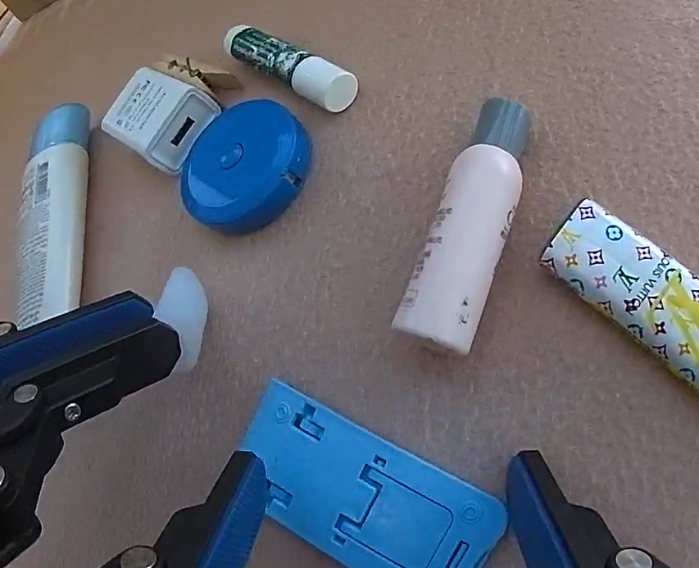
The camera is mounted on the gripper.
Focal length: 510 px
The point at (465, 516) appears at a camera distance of 11.4 cm.
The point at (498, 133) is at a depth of 12.8 cm.
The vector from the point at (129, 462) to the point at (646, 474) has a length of 17.2 cm.
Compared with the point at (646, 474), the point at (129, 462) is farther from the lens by 6.9 cm.
